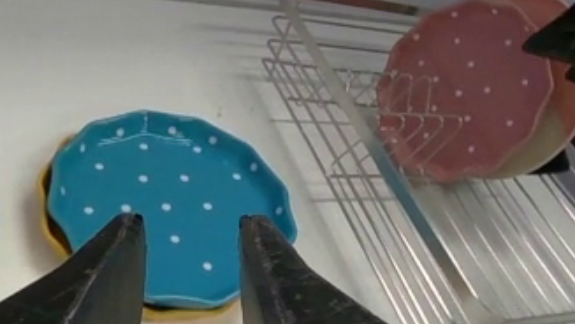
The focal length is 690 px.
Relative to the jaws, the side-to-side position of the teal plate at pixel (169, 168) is three centimetres to the left.
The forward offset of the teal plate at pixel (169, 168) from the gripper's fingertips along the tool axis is twenty-seven centimetres.
